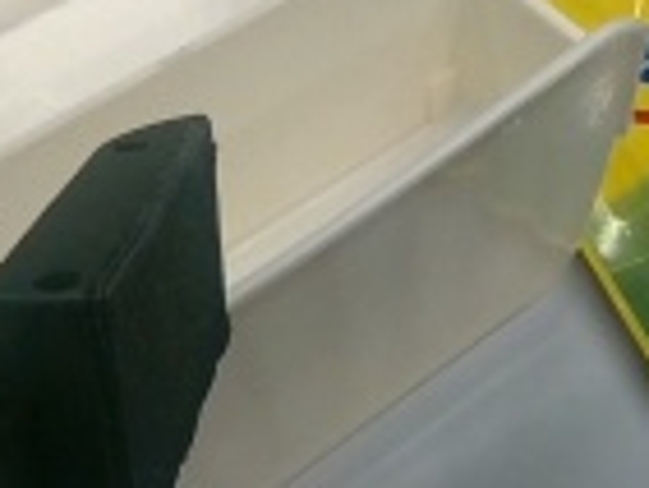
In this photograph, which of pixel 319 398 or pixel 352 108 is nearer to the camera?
pixel 319 398

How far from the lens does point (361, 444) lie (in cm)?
20.4

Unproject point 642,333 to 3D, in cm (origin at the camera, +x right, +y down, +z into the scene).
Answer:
(6.7, 1.9, 20.4)

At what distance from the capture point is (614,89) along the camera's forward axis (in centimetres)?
15.4

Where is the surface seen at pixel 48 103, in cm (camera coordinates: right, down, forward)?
(-7.1, -3.6, 26.5)

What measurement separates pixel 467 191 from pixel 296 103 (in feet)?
0.24

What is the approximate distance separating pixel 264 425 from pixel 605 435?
76 millimetres

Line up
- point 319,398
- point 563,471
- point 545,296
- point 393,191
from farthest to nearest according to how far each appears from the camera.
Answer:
point 545,296
point 563,471
point 319,398
point 393,191

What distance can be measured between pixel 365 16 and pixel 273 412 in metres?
0.09

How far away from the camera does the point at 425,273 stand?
6.31 inches

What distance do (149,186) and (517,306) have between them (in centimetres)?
12.9

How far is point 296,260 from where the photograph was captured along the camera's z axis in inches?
5.10

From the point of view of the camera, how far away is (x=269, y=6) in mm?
188

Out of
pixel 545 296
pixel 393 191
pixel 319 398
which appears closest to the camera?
pixel 393 191

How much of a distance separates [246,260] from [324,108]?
4.0 centimetres

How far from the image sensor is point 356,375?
17.6 centimetres

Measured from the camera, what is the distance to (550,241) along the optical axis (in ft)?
0.62

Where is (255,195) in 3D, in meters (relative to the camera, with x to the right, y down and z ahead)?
(-0.015, -0.011, 0.225)

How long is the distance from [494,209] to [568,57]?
0.099 feet

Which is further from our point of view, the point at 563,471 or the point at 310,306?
the point at 563,471

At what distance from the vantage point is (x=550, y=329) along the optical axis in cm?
21.5

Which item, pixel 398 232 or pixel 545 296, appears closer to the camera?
pixel 398 232

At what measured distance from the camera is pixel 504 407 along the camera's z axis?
20.6cm
